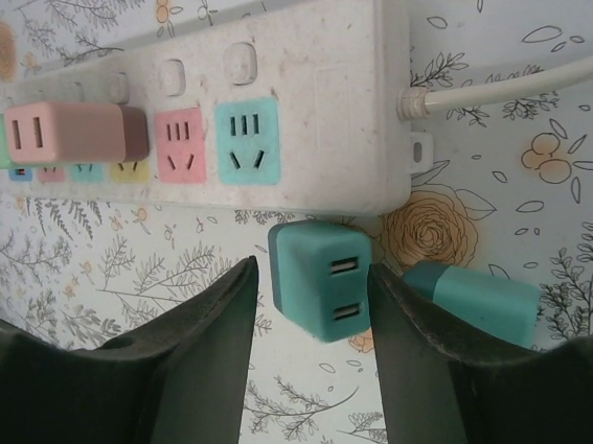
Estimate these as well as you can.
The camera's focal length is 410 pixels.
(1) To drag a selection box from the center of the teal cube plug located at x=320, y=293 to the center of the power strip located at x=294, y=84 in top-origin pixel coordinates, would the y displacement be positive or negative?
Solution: Negative
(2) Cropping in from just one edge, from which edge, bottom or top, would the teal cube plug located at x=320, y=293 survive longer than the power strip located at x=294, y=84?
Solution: Top
